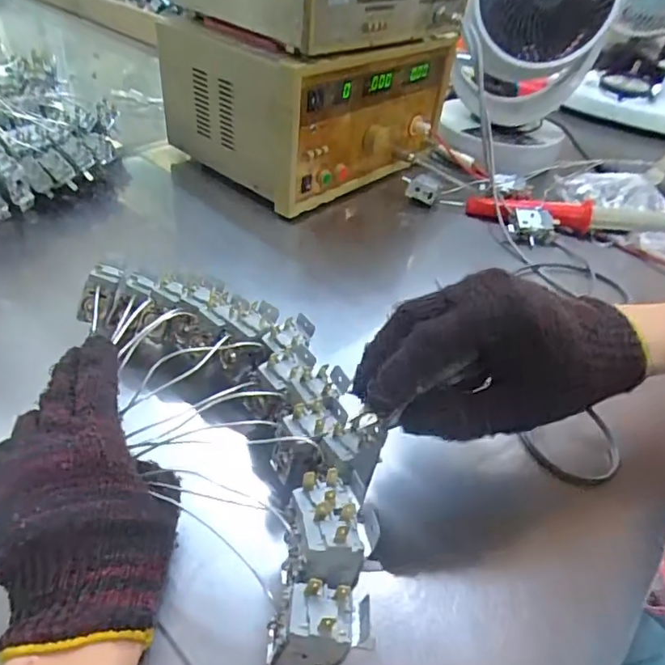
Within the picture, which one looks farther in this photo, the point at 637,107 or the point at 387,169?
the point at 637,107

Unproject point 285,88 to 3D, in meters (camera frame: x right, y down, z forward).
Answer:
(-0.048, -0.250, 0.520)

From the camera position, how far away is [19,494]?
10.23 inches

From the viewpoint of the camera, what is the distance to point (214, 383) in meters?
0.394

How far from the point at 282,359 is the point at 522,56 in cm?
63.3

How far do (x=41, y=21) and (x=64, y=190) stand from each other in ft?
3.752

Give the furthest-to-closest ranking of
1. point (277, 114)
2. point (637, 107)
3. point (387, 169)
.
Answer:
point (637, 107)
point (387, 169)
point (277, 114)

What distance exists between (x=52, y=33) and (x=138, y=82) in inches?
13.96

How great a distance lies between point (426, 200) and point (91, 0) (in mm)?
1050

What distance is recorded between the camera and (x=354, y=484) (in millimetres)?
301

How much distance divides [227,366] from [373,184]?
1.369 feet

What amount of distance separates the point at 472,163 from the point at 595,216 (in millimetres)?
197

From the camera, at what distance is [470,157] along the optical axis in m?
0.764

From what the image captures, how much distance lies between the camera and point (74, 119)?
648 millimetres

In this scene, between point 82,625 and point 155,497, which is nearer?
point 82,625

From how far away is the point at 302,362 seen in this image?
0.372 metres

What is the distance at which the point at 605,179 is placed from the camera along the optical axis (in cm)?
71.8

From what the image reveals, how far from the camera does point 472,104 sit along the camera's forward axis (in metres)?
0.807

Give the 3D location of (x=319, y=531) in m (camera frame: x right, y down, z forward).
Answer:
(-0.006, 0.100, 0.265)

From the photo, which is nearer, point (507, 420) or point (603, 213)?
point (507, 420)

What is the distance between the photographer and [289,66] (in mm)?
510

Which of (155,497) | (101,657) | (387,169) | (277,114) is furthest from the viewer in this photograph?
(387,169)

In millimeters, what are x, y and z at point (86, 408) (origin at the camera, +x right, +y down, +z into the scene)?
(-137, 43, 288)
